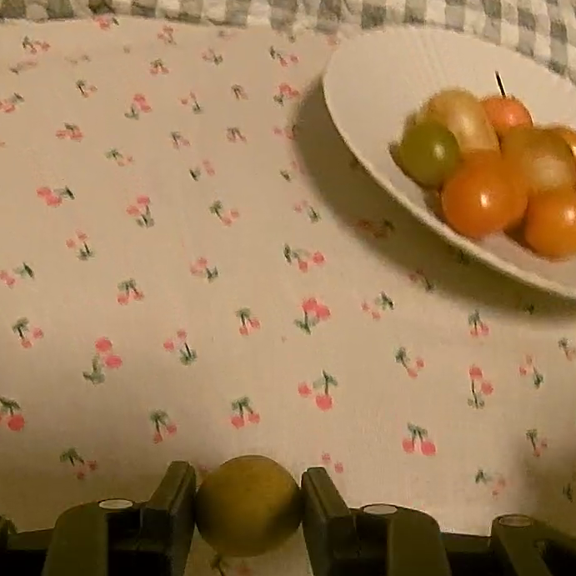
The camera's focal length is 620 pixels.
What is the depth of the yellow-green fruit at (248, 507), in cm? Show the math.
True size ≈ 2.4 cm
Opposite edges: (240, 456), (257, 555)
Apparent size = sqrt((257 - 240)^2 + (555 - 456)^2) = 100 px
Distance = focal length * true size / apparent size = 620 * 2.4 / 100 = 14.9 cm
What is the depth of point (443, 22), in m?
0.372
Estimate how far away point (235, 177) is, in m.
0.288
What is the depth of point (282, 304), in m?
0.252
